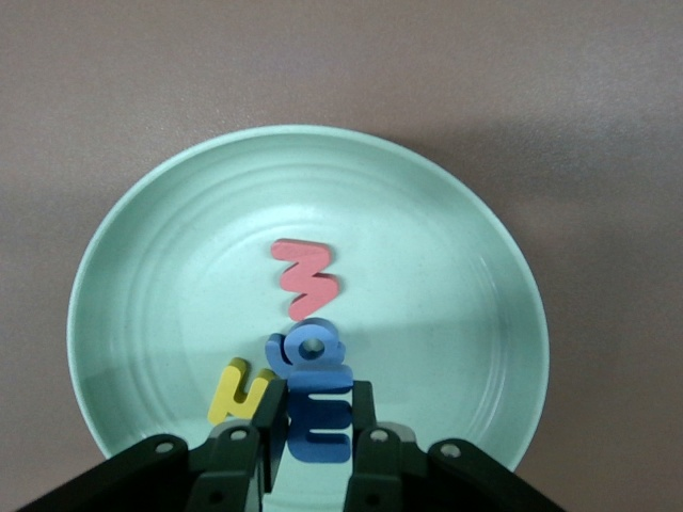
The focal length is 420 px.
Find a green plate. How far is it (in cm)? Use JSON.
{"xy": [438, 315], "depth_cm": 18.5}
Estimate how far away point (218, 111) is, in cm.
17.5
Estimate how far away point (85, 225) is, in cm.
18.9
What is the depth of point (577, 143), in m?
0.171
